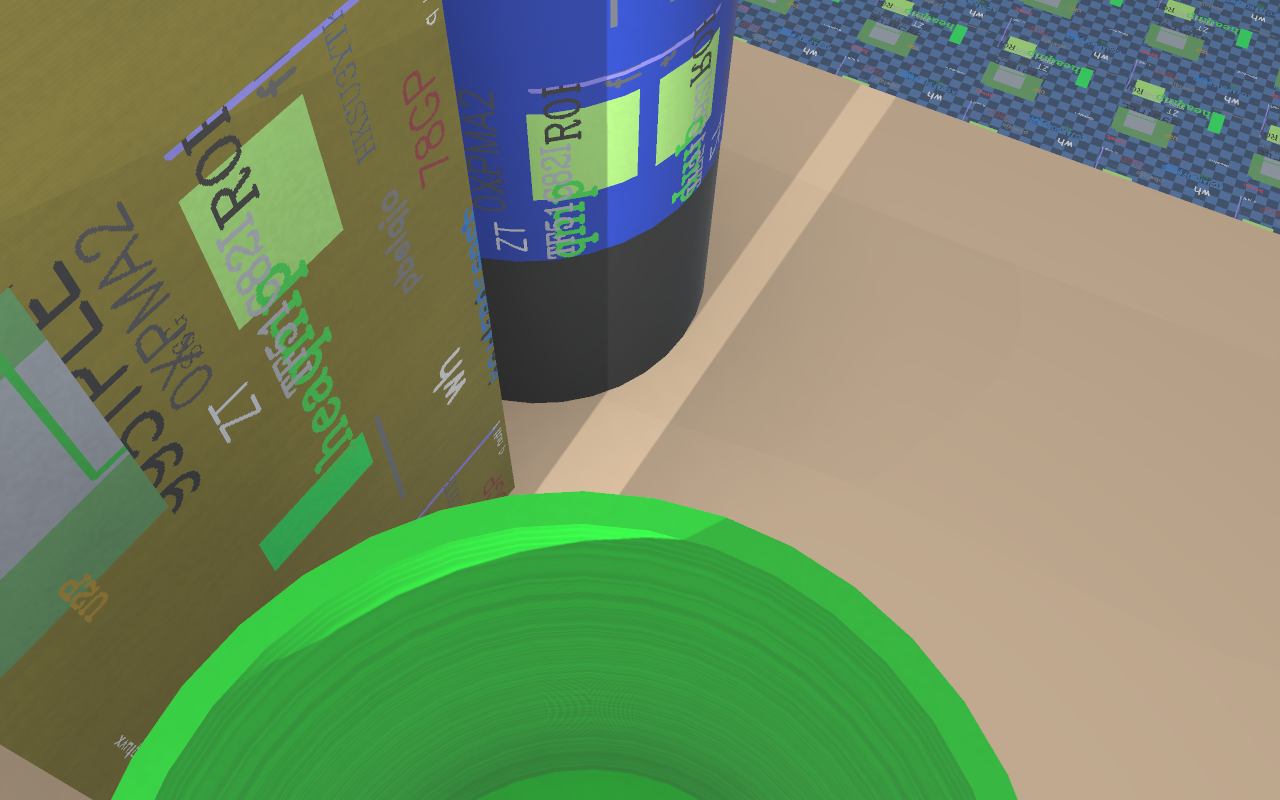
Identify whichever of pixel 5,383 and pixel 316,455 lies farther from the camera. pixel 316,455
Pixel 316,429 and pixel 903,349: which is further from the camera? pixel 903,349
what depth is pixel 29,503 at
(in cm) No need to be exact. approx. 10 centimetres
